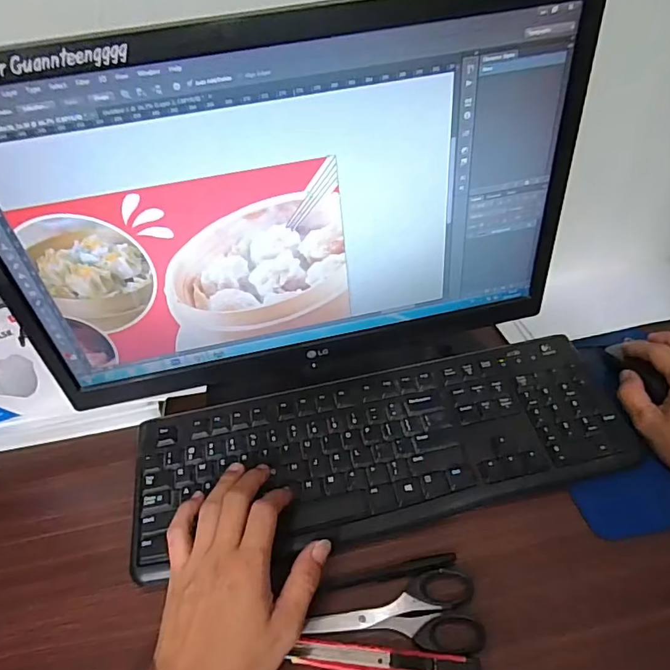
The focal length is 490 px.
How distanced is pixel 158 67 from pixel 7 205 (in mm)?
137

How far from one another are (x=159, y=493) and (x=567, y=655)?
0.339m

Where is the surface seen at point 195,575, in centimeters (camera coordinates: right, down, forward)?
(-9.7, 16.7, 33.7)

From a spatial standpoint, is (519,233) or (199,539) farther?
(519,233)

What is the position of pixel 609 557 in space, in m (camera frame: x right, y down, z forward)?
(0.214, 0.174, 0.379)

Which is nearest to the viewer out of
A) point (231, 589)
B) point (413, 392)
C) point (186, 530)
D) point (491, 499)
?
point (231, 589)

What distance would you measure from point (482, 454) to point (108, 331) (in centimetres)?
33.2

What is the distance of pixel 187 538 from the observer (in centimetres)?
36.5

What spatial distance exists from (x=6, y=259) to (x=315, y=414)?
27.5 centimetres

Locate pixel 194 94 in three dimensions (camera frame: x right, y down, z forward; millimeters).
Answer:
(-86, -147, 301)

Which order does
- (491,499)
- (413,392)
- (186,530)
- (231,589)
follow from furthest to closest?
(413,392), (491,499), (186,530), (231,589)

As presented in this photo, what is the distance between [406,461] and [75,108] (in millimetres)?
355

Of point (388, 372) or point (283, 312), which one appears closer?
point (283, 312)

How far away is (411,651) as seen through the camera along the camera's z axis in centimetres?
33.8

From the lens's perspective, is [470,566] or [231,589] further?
[470,566]

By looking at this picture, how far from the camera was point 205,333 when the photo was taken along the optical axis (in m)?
0.416

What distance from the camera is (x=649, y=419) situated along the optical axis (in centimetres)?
42.5

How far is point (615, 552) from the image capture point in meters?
0.381

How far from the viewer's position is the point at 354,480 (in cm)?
42.2

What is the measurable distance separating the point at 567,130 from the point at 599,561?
1.084ft

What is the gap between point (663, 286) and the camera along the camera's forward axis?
0.598 metres

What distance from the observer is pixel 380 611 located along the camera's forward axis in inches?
14.17

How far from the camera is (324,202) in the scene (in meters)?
0.363
